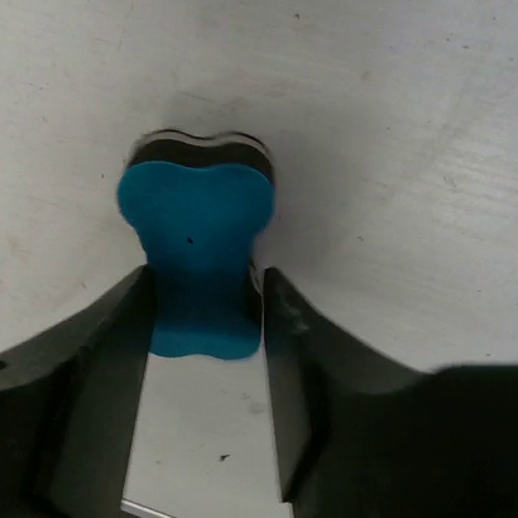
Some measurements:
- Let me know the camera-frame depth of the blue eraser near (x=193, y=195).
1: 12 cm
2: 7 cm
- 1
